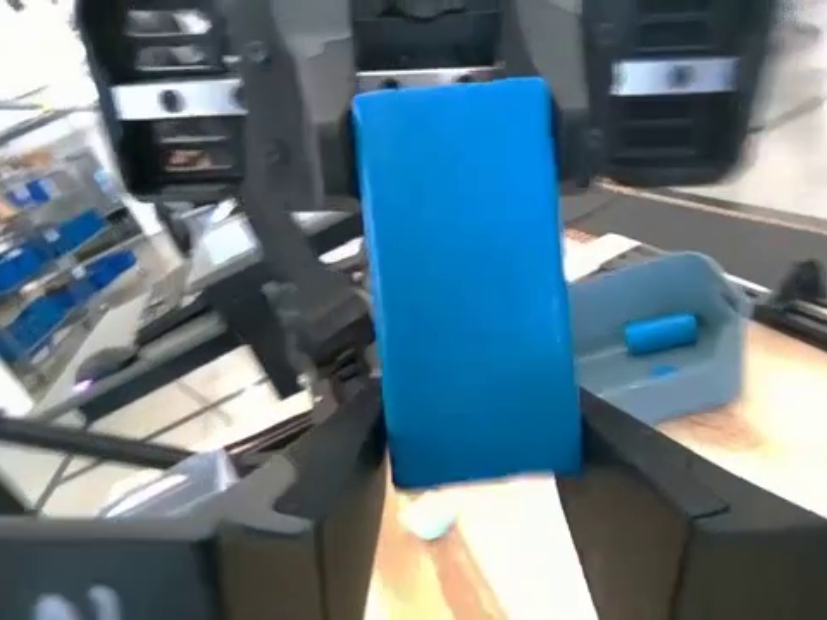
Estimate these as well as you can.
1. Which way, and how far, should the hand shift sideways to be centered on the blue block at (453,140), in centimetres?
Seen from the wrist camera, the blue block at (453,140) is offset from the fingertips by 0.5 cm to the left.
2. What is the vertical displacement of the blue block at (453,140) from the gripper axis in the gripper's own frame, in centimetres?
The up/down move of the end effector in its own frame that lines it up with the blue block at (453,140) is 5.1 cm up.
